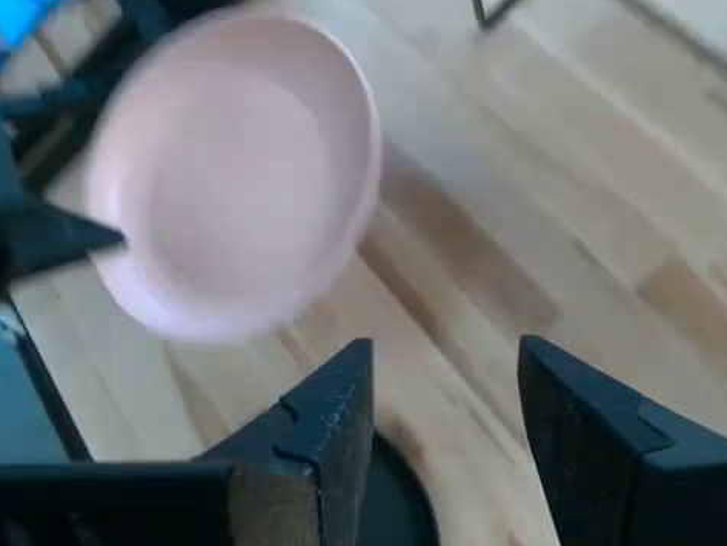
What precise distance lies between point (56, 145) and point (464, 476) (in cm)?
52.4

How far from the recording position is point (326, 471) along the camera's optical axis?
6.2 cm

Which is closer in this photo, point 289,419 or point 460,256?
point 289,419

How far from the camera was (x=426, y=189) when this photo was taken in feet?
1.33

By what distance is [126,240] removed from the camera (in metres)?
0.33

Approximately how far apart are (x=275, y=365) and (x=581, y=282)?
254 mm

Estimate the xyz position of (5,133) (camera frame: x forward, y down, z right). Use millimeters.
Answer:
(227, -61, -155)

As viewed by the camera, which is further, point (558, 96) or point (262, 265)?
point (558, 96)

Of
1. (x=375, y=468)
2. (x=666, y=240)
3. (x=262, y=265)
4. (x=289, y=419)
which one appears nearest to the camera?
(x=289, y=419)

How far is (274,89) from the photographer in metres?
0.31

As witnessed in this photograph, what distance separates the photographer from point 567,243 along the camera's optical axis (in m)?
0.36

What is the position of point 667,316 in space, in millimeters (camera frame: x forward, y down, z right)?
(325, 30, 208)

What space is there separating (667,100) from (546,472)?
360 mm

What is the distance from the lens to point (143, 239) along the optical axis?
1.107ft

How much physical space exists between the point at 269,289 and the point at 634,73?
310 mm

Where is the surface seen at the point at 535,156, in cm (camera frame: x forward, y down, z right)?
(37.7, -9.0, 13.3)

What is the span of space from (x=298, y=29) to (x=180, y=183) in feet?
0.41

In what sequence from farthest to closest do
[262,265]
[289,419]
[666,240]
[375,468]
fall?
[375,468], [666,240], [262,265], [289,419]

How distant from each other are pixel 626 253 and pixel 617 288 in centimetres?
2.6

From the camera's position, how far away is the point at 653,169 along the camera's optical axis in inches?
13.52

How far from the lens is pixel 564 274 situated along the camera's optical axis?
0.35 meters

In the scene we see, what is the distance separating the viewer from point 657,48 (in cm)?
35.6
